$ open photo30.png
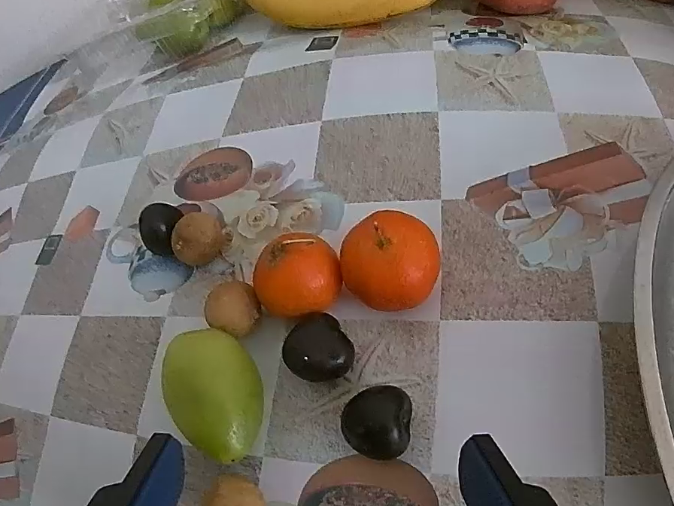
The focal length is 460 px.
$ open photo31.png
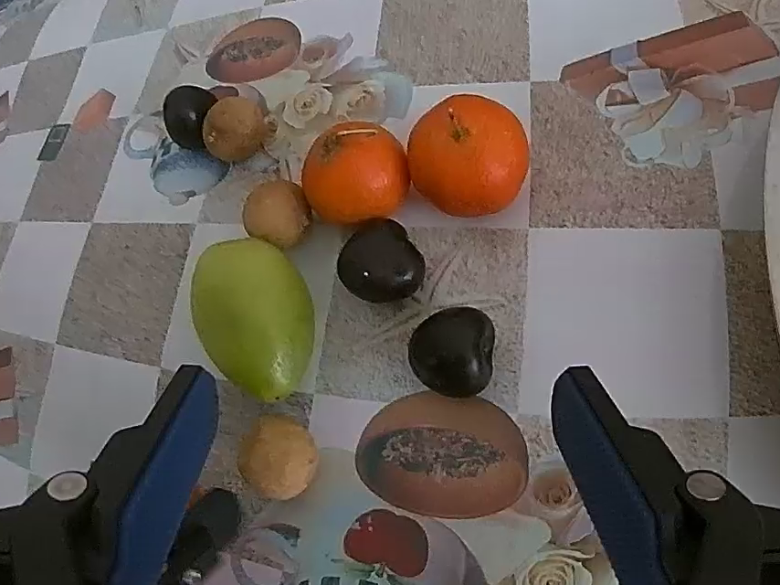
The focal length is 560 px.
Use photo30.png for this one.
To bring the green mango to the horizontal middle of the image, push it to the right.
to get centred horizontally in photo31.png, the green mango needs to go right.
